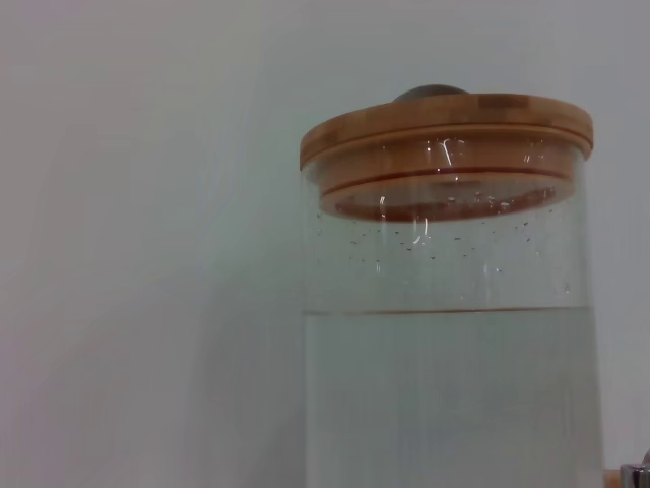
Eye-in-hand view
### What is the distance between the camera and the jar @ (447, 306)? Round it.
28 centimetres

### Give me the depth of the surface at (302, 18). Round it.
48 centimetres

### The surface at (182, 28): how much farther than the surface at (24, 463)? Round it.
6 centimetres

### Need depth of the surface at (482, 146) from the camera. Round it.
26 centimetres

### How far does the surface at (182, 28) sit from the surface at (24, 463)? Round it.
32 centimetres

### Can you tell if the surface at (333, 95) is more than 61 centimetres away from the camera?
No

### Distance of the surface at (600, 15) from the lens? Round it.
54 centimetres

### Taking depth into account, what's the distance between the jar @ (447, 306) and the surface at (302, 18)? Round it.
29 centimetres

